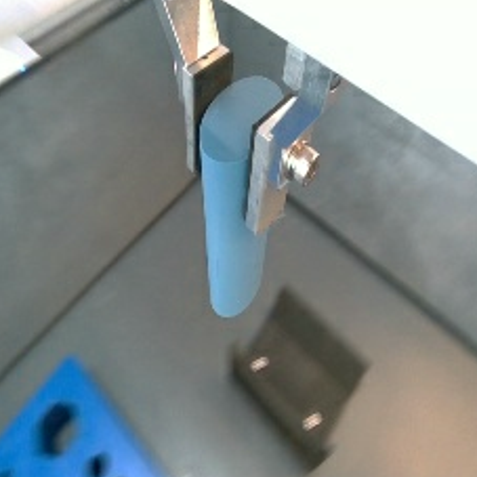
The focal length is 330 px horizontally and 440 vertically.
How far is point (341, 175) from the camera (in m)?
0.471
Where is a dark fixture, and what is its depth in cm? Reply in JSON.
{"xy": [297, 379], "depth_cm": 39.3}
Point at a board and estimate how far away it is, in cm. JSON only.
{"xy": [43, 461], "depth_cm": 32.3}
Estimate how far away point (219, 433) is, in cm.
37.6
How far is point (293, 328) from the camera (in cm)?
41.2
